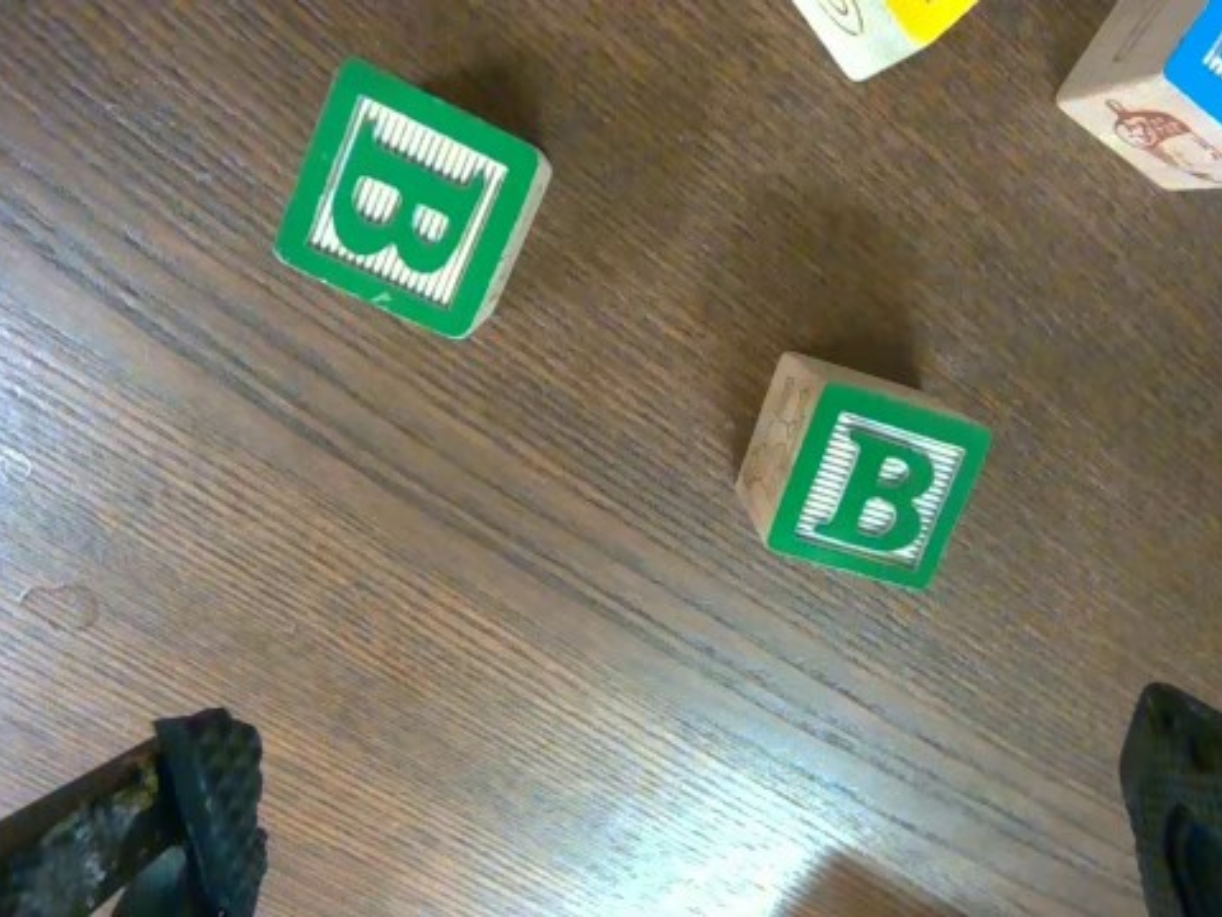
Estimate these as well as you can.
What's the grasp width for the block at [423, 182]?
Answer: Around 32mm.
What's the depth to the wooden cube at [864, 42]?
Answer: Around 131mm.
